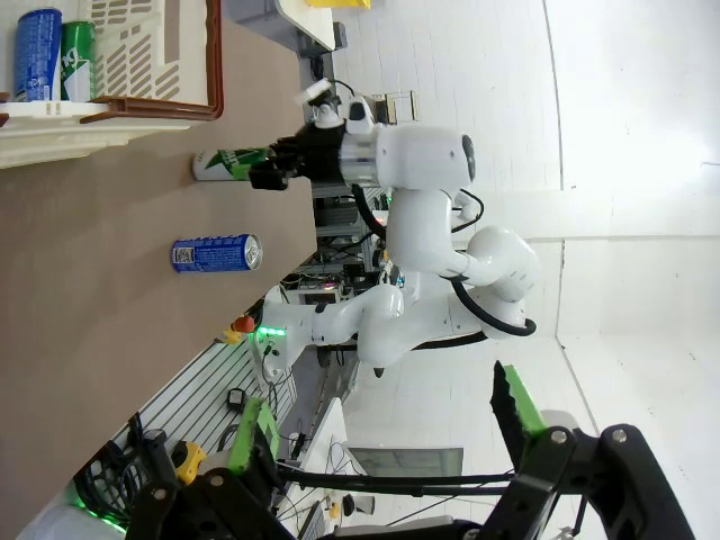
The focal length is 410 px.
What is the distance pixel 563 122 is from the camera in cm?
365.9

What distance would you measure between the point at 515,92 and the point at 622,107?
1.19 m

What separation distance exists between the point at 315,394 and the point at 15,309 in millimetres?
3612

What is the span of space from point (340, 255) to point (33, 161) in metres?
2.67

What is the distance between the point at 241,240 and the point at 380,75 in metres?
4.15

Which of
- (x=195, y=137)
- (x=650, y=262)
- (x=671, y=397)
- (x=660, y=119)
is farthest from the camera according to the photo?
(x=650, y=262)

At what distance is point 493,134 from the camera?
155.37 inches

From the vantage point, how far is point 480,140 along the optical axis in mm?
4005

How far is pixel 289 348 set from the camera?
1.10m

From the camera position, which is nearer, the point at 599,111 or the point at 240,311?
the point at 240,311

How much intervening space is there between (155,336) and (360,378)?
14.175 feet

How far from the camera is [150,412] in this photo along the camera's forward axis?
676 mm

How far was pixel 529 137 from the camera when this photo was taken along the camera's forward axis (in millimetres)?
3836

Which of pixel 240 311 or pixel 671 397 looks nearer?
pixel 240 311

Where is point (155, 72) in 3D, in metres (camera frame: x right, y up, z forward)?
(-0.205, 0.206, 0.336)

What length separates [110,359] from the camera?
1.429ft

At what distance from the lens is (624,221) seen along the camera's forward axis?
12.371 ft

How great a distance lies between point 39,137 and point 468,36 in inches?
173.12

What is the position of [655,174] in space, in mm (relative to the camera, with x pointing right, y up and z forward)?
(3171, 1110, 3479)

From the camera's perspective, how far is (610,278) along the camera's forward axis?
4.02m

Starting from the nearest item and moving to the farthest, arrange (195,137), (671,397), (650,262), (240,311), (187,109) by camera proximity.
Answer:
1. (187,109)
2. (195,137)
3. (240,311)
4. (671,397)
5. (650,262)

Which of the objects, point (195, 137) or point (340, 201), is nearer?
point (195, 137)

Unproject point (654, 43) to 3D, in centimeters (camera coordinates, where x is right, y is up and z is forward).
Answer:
(312.3, 249.7, 297.9)
